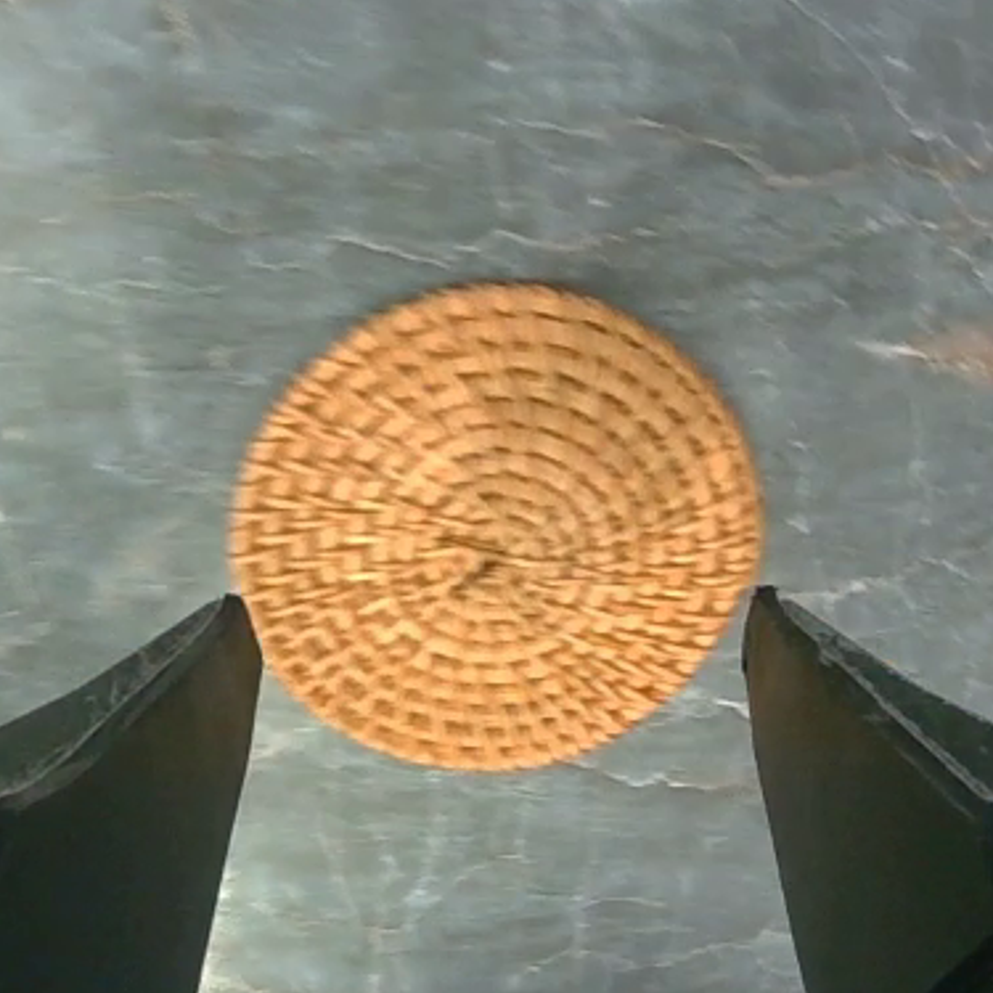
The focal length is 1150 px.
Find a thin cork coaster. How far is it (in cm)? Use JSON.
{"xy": [496, 491], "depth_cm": 21.2}
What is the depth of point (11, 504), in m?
0.211
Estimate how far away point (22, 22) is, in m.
0.181
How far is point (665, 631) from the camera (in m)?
0.224
